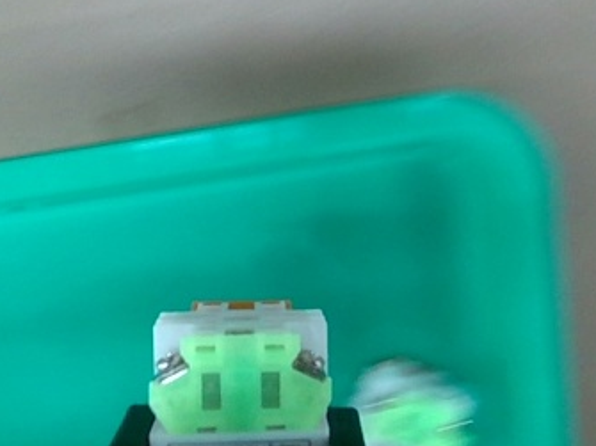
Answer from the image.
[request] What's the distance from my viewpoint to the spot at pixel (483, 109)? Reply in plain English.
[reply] In this image, the depth of the spot at pixel (483, 109) is roughly 24.0 cm.
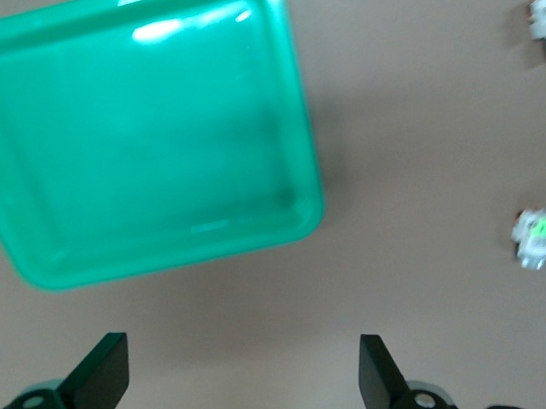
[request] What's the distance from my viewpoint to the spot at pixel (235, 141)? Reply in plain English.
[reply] In this image, the depth of the spot at pixel (235, 141) is roughly 40.2 cm.
